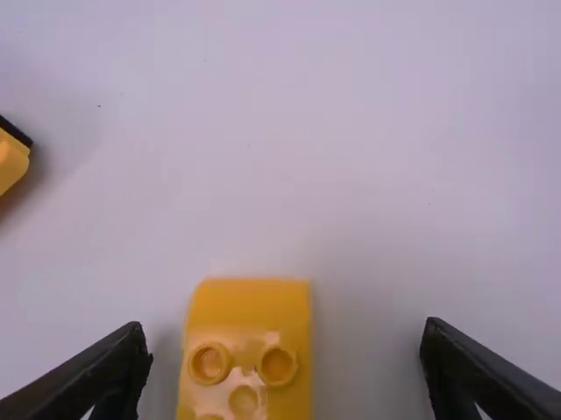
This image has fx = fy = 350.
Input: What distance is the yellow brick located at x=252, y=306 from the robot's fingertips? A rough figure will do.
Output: 16 millimetres
